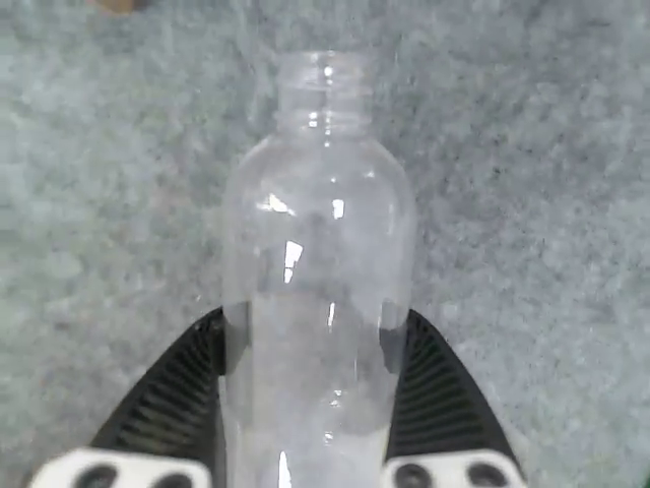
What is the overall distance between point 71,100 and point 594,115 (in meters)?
0.192

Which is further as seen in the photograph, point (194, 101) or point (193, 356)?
point (194, 101)

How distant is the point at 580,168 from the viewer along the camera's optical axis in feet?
0.598

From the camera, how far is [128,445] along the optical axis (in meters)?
0.079

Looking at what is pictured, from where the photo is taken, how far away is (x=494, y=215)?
18.5 centimetres

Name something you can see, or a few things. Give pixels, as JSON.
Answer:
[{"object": "open-necked clear bottle", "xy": [320, 234]}]

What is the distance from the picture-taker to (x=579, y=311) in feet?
0.661

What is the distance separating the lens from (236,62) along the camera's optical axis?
16.0cm

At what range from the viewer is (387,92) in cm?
16.7

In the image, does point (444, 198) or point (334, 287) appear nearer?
point (334, 287)

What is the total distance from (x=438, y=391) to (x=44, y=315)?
0.516 ft

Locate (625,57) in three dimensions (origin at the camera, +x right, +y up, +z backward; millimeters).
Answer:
(109, 70, -171)

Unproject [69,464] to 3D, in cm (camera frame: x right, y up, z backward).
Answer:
(-4.2, -3.5, -7.2)

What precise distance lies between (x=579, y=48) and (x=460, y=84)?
0.150 feet

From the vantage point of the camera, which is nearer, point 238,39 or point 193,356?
point 193,356

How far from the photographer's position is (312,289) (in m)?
0.130

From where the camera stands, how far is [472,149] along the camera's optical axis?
0.577 feet

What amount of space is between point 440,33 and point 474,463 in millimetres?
142
